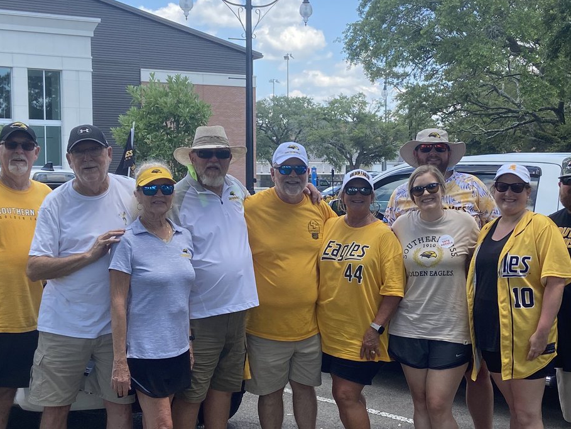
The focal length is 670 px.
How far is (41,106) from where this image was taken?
1490 inches

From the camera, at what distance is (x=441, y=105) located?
22289mm

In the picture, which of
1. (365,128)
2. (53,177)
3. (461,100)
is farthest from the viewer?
(365,128)

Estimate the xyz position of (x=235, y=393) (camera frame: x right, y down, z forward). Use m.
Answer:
(-0.32, 1.15, 4.29)

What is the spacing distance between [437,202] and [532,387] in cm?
110

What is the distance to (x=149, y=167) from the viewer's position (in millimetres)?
3534

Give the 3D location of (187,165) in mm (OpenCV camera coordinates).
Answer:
(-610, -307, 4186)

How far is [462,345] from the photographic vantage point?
3631 mm

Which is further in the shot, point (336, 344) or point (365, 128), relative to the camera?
point (365, 128)

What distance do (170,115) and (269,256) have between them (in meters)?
23.5

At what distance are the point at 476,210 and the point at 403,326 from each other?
0.90 m

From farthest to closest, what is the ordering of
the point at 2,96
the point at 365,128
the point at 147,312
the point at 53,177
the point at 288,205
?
1. the point at 365,128
2. the point at 2,96
3. the point at 53,177
4. the point at 288,205
5. the point at 147,312

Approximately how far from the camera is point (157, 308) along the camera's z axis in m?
3.37

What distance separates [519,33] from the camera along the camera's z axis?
20168mm

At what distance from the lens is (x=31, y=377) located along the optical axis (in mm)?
3633

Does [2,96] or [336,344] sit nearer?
[336,344]

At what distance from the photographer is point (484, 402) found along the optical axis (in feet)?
13.2

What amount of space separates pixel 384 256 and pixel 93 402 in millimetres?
1883

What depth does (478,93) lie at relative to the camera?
73.0ft

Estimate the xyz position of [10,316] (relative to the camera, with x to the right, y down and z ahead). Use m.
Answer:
(-1.50, 0.55, 3.67)

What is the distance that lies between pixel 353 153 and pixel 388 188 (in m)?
55.9

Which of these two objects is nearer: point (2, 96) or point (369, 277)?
point (369, 277)

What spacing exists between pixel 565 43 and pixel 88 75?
32.2 m
